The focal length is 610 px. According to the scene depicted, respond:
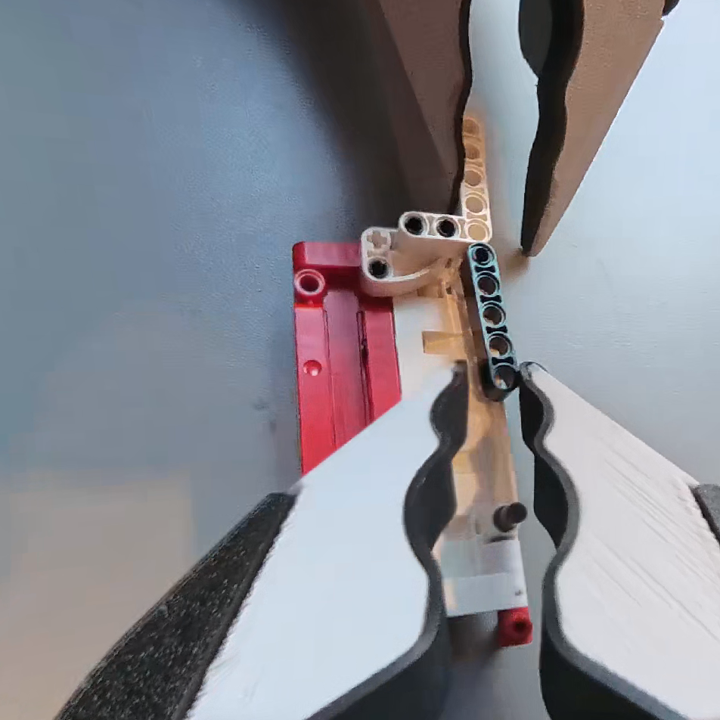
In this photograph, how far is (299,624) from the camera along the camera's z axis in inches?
2.91

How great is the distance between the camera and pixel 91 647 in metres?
0.138

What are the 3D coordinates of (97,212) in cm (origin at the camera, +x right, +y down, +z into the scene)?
(-6.2, -3.5, 17.8)

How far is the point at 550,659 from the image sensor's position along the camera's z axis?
0.067 metres

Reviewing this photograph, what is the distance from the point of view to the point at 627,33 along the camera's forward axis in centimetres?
14.1

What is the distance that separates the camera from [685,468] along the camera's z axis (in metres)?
0.154

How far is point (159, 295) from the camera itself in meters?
0.170

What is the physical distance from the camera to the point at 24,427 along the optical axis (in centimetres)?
15.6

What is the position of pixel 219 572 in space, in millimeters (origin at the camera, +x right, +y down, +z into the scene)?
(-17, 29, 84)

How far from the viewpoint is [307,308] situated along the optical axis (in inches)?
6.29

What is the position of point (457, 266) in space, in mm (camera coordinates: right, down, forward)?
(27, -23, 159)

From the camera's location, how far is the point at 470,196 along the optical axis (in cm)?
16.0
